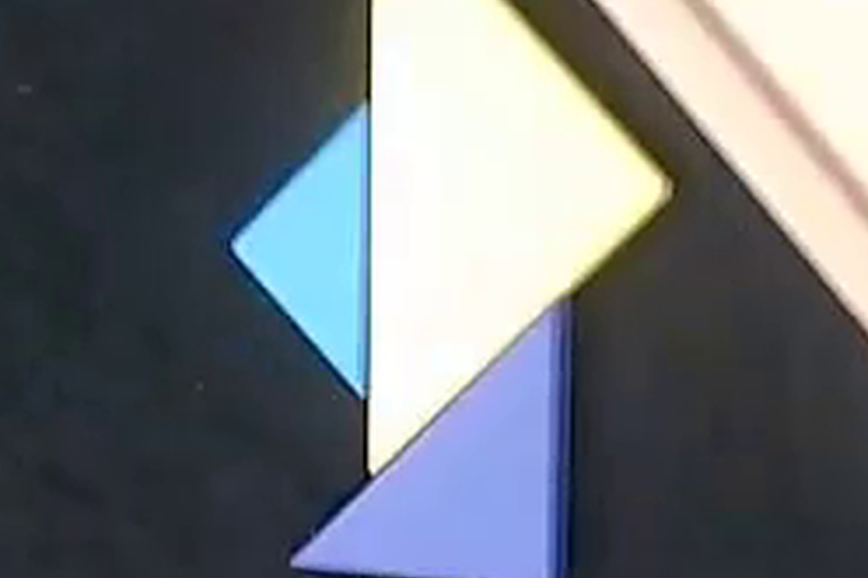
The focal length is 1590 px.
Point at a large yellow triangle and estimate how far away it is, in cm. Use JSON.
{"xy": [509, 180], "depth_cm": 25.7}
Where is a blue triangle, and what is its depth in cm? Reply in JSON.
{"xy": [306, 239], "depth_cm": 26.8}
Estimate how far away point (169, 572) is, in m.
0.29
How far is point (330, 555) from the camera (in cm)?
27.0
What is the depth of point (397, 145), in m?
0.26
